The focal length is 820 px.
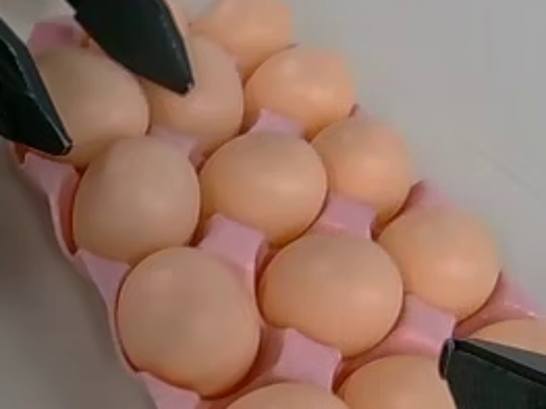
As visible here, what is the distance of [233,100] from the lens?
0.310m

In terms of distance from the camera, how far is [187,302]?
0.227 m

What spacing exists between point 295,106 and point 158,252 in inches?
4.05

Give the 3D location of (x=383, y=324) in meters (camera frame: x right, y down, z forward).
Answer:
(0.032, 0.036, 0.249)

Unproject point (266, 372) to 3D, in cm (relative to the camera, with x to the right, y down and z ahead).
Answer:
(-0.2, 4.7, 23.0)

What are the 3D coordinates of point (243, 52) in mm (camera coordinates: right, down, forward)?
(-13, -61, 346)

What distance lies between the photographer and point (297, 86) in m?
0.320

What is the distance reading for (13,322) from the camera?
256mm

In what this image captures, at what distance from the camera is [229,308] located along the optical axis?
9.10 inches

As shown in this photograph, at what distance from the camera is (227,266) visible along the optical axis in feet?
0.826

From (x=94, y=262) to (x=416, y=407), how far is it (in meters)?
0.100

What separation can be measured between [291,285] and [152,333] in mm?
48

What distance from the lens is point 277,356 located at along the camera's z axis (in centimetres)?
23.3

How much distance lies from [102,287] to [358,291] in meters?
0.075

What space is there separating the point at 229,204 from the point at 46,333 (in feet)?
0.237

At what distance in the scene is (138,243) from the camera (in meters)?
0.246

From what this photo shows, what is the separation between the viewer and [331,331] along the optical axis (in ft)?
0.798
